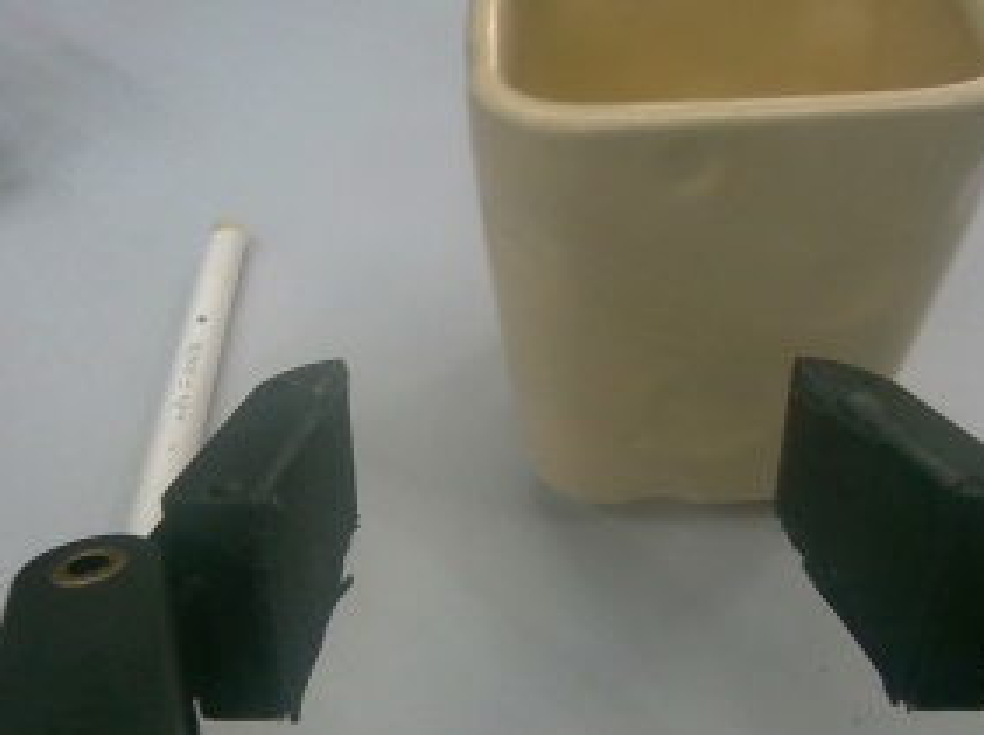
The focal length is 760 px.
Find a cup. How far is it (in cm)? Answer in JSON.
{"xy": [737, 246], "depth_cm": 11.5}
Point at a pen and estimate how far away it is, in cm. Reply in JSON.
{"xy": [194, 376], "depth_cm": 21.7}
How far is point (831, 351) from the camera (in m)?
0.14
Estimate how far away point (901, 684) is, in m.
0.08
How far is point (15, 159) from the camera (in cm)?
31.0
